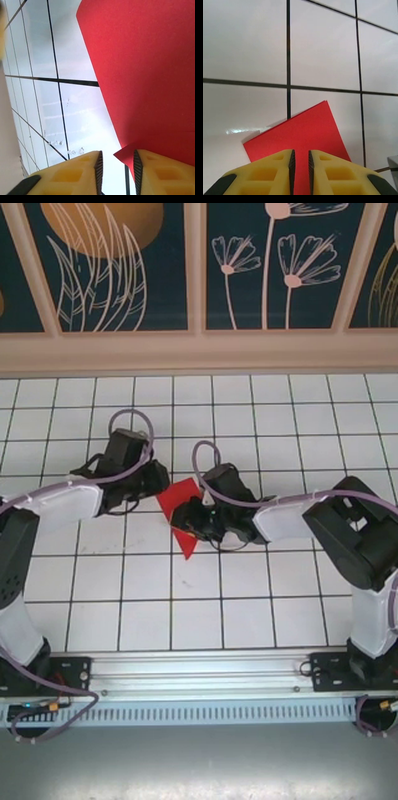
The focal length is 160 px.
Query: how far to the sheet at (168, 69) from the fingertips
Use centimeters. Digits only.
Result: 5.7
